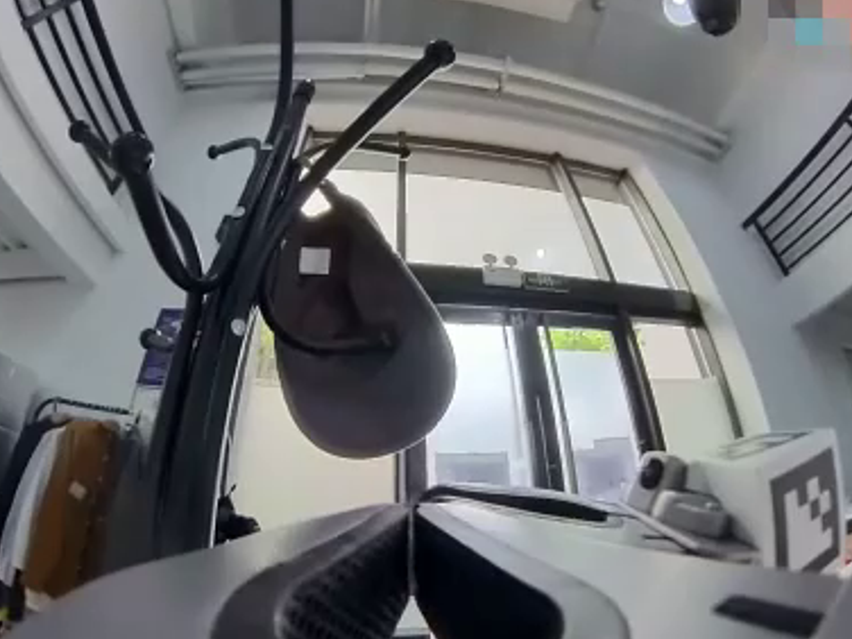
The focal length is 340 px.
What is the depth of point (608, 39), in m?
2.76
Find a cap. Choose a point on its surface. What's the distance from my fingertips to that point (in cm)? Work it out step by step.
Where the fingertips would meet: pixel (429, 490), depth ≈ 11.0 cm
Cap: pixel (372, 386), depth ≈ 27.5 cm
Forward = object depth − fingertip depth = 27.5 − 11.0 = 16.5 cm
Right of the fingertips ≈ -3.5 cm
Down from the fingertips ≈ -1.0 cm
Straight-line distance = √(forward² + right² + down²) = √(16.5² + (-3.5)² + (-1.0)²) = 16.9 cm
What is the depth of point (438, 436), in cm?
188.4
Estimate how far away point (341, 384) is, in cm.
27.1
